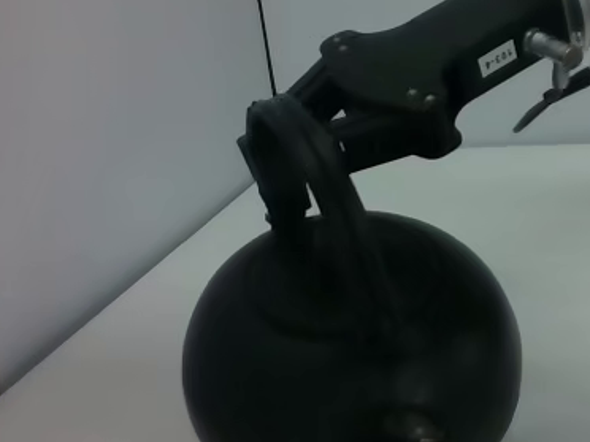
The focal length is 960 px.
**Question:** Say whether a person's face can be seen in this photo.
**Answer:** No, there is no face in view.

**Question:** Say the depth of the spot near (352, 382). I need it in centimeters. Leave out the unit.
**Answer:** 33.9

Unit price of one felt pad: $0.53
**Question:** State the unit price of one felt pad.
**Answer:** One felt pad costs $0.53.

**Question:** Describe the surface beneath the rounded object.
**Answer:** A plain, pale surface

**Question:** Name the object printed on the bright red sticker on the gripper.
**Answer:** The sticker is white, with printed characters

